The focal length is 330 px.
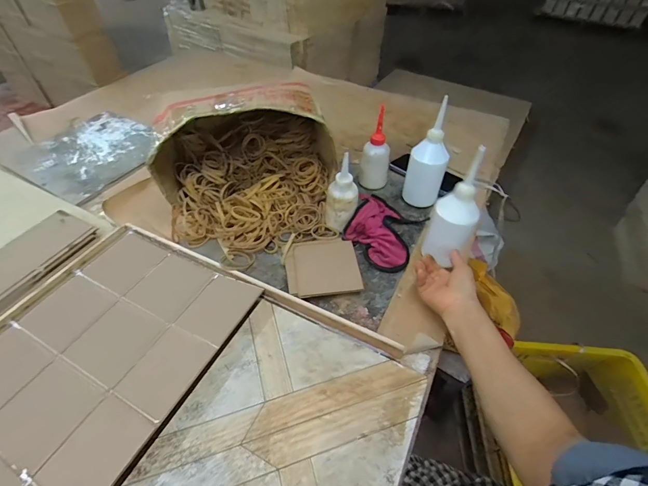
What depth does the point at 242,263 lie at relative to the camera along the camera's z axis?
57.6 cm

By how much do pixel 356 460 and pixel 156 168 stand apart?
54.4 cm

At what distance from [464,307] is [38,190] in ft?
2.909

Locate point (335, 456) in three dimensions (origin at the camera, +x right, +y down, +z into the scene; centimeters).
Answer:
(1.4, 25.4, 39.1)

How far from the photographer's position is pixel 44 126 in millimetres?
901

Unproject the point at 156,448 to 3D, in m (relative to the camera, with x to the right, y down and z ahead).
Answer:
(-0.204, 0.251, 0.401)

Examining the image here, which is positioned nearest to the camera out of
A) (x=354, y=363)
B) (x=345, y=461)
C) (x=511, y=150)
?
(x=345, y=461)

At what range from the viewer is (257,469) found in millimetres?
387

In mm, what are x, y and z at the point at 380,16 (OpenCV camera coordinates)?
(314, -1253, 1819)

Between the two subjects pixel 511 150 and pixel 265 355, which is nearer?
pixel 265 355

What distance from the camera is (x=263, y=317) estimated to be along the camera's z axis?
1.703ft

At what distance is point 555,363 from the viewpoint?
3.075ft

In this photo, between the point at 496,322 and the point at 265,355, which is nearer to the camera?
the point at 265,355

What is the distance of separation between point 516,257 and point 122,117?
5.168ft

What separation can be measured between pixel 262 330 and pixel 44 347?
31.9cm

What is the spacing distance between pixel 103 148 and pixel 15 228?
281mm

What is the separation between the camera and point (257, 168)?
693mm

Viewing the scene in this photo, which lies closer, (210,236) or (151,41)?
(210,236)

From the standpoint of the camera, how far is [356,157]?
842 mm

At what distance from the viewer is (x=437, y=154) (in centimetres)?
59.8

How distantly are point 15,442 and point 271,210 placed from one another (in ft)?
1.570

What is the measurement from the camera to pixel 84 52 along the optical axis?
101.8 centimetres

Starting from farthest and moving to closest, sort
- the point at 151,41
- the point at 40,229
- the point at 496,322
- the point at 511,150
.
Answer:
the point at 151,41
the point at 511,150
the point at 496,322
the point at 40,229
